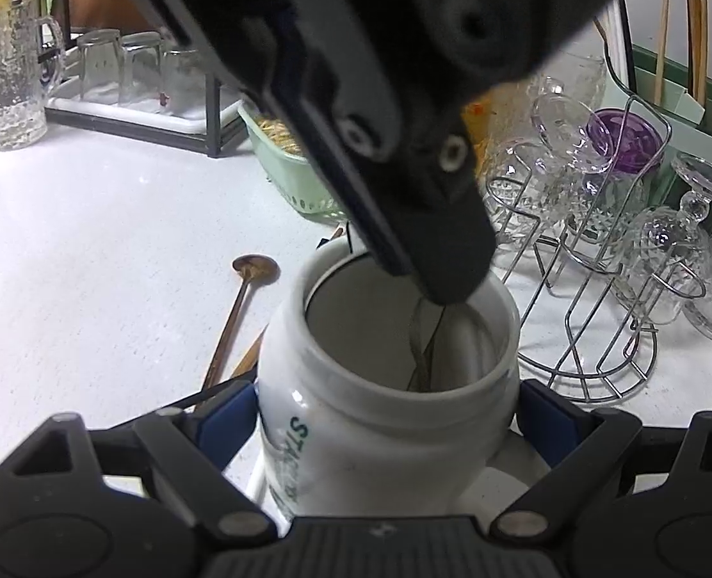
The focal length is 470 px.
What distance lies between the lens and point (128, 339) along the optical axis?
26.3 cm

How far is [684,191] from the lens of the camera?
0.863ft

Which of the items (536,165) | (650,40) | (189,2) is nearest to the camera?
(189,2)

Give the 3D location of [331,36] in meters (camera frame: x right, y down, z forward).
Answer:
(-0.003, -0.028, 0.047)

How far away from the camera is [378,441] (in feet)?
0.34

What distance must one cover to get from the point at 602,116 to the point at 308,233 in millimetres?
230

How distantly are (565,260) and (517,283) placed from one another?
5.6 cm

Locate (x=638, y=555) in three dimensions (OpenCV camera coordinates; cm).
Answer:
(3.4, 3.3, 4.4)

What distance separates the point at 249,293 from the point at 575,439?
24.4cm

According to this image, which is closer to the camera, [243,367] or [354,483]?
[354,483]

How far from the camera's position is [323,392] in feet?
0.34

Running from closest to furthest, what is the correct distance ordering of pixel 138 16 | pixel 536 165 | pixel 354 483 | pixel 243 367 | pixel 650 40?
1. pixel 354 483
2. pixel 243 367
3. pixel 536 165
4. pixel 650 40
5. pixel 138 16

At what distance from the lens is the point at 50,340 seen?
252 mm

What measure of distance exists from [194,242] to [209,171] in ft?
0.33

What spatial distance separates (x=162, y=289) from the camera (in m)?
0.30

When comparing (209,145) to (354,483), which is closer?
(354,483)

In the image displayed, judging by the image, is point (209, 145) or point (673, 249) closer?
point (673, 249)

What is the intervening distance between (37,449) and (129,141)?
17.49 inches

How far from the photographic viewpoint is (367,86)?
0.163 feet

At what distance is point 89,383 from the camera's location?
23.6cm

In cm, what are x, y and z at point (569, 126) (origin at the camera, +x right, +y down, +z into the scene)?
(13.7, -10.5, 27.1)

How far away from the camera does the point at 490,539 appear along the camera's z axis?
0.177 feet

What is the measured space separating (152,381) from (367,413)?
187 millimetres
